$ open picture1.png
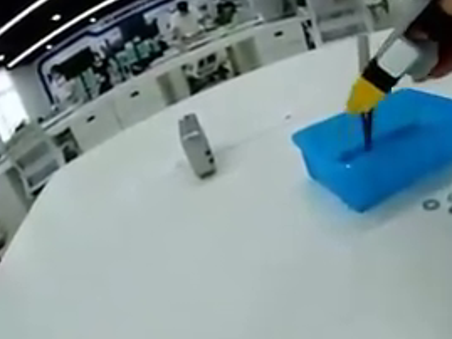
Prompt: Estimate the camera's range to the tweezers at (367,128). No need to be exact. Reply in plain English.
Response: Around 301 mm.

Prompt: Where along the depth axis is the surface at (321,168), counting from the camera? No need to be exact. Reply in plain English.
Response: Approximately 328 mm.

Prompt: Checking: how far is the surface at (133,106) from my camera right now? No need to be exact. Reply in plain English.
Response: The surface at (133,106) sits about 2631 mm away.

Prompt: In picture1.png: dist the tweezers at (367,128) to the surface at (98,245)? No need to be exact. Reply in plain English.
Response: Best guess: 384 mm.

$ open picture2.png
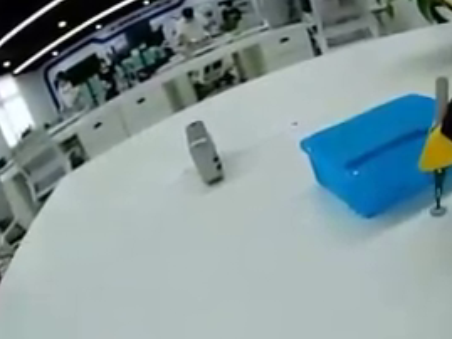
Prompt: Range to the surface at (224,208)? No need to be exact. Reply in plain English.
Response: Depth: 431 mm.

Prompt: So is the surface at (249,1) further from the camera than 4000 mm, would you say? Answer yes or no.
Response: Yes.

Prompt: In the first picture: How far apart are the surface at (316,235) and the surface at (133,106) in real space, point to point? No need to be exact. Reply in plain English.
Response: Best guess: 2525 mm.

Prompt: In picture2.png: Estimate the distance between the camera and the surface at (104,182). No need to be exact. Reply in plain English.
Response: About 791 mm from the camera.

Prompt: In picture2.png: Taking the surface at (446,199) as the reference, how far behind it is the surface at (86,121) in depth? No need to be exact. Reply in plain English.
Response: It's 2355 mm deeper.

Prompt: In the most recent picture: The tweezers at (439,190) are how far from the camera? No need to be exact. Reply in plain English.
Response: 253 mm or so.

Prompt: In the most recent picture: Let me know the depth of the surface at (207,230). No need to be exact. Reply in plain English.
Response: Roughly 404 mm from the viewpoint.

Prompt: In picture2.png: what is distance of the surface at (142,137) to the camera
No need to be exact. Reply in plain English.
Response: About 1034 mm from the camera.

